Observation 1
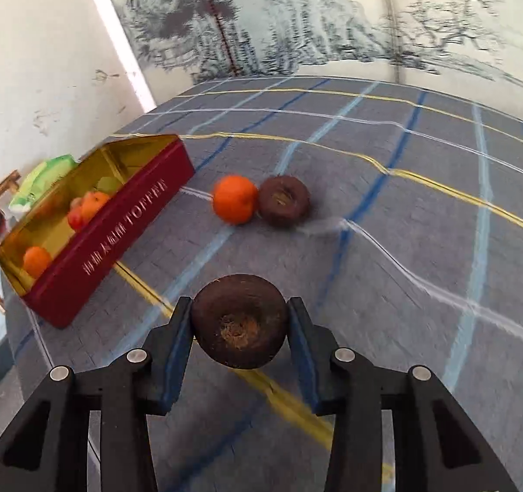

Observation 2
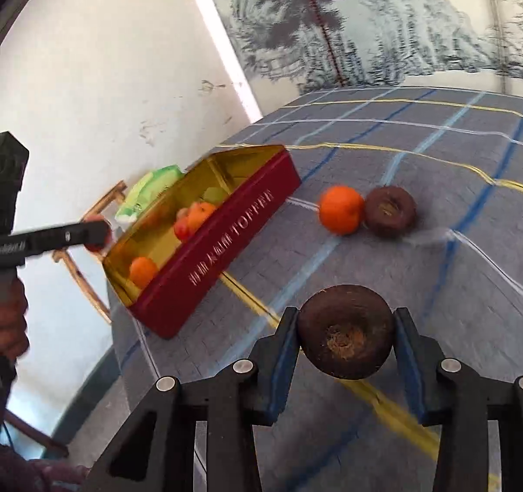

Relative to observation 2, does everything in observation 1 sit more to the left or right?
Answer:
left
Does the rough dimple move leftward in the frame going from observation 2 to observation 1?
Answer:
yes
